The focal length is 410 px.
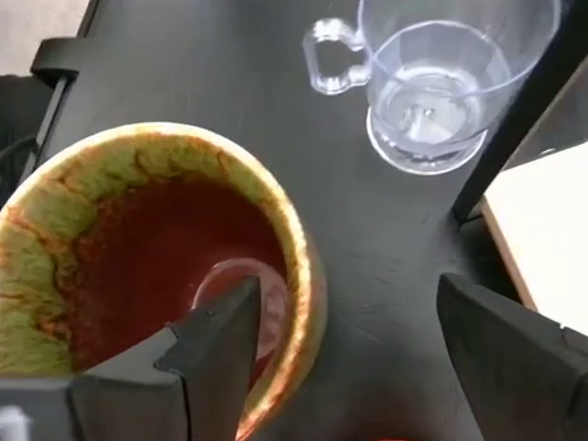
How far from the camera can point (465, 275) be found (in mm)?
201

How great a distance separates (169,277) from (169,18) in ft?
0.613

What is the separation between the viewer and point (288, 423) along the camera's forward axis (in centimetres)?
19.8

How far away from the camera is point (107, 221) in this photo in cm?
15.0

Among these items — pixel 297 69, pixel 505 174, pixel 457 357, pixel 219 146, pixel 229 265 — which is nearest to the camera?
pixel 457 357

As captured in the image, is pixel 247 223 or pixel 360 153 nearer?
pixel 247 223

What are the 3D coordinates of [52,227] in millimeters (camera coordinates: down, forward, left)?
(2, 134, 78)

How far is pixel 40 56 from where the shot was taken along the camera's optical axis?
28.7 centimetres

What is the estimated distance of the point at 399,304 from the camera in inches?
7.99

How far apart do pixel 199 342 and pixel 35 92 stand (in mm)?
652

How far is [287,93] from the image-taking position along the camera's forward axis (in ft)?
0.810

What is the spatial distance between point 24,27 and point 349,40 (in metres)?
1.615

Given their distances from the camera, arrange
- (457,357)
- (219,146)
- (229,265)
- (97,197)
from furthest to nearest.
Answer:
(229,265), (97,197), (219,146), (457,357)

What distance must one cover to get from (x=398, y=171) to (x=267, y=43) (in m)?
0.119

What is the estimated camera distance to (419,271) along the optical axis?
20.5 cm

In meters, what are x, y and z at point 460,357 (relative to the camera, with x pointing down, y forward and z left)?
(0.031, 0.090, -0.038)

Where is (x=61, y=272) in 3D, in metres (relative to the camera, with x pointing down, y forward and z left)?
(0.018, 0.141, 0.079)

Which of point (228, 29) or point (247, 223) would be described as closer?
point (247, 223)

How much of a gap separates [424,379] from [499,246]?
0.075m

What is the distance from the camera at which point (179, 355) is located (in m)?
0.063

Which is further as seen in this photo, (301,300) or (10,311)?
(10,311)

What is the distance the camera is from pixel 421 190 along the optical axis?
8.53 inches
